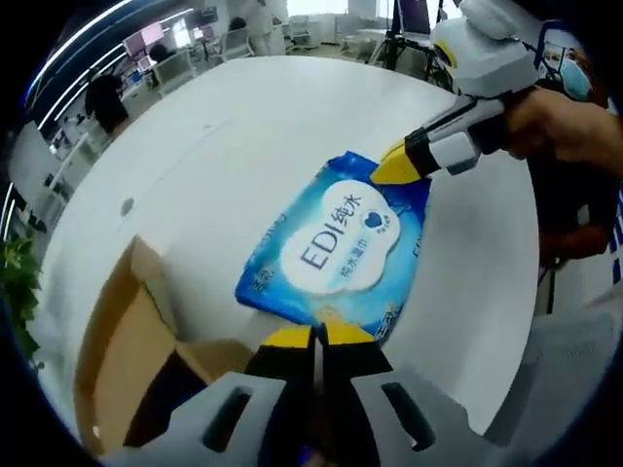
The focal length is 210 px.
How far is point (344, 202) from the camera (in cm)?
17.0
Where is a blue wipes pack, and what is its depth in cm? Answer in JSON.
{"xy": [336, 258], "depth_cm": 14.5}
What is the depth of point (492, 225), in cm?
18.9
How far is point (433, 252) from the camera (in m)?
0.180
